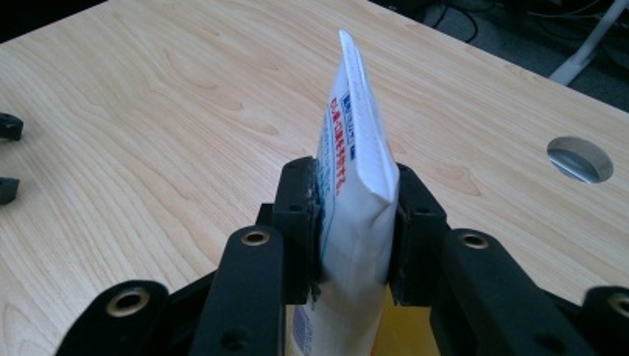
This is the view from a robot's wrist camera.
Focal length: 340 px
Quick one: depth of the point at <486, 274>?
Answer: 2.4 inches
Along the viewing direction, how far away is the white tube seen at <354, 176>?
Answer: 2.8 inches
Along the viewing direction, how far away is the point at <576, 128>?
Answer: 11.7 inches
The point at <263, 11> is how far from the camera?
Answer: 16.5 inches
